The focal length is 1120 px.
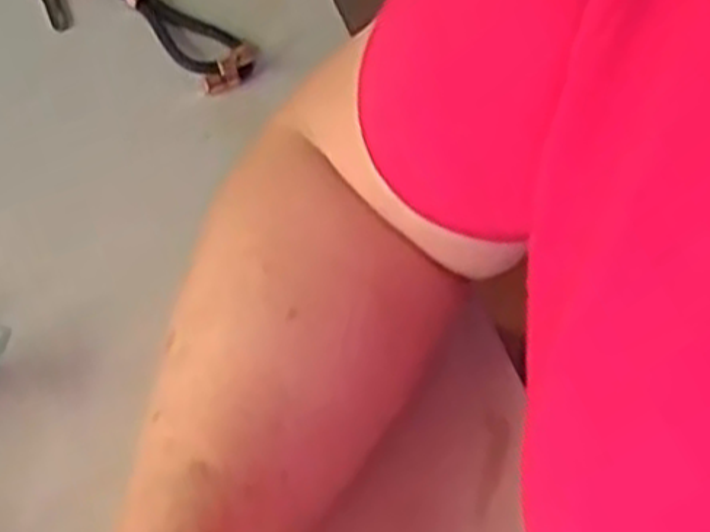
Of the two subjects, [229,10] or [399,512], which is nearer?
[399,512]

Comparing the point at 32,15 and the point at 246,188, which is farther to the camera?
the point at 32,15

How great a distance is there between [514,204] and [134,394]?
185mm

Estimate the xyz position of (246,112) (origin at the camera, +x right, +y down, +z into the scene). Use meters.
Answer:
(-0.055, -0.077, 0.566)

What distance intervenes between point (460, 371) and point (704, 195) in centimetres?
19.7

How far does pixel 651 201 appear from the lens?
28.4 centimetres

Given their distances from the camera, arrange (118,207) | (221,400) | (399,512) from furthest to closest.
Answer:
(118,207) → (399,512) → (221,400)

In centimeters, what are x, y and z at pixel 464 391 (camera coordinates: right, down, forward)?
(4.3, 5.1, 45.6)

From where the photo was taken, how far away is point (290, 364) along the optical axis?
15.29 inches

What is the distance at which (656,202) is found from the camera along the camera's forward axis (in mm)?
283

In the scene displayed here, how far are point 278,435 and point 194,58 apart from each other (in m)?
0.26

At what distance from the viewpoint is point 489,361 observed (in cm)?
46.3

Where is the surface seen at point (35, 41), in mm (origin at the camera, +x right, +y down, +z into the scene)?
(-169, -119, 584)

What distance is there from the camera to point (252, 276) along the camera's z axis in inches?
15.73

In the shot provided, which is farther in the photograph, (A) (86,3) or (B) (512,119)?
(A) (86,3)

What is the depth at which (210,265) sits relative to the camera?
40.9 cm

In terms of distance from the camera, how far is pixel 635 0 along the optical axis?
27.5 centimetres

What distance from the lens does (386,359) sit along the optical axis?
1.364ft

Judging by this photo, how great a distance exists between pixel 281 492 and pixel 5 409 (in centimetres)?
13.1

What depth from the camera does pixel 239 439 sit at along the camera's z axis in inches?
14.50

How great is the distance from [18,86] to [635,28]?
0.37m

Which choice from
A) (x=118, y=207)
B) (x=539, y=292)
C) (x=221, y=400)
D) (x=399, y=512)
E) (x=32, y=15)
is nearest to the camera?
(x=539, y=292)

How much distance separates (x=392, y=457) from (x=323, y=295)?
75 millimetres
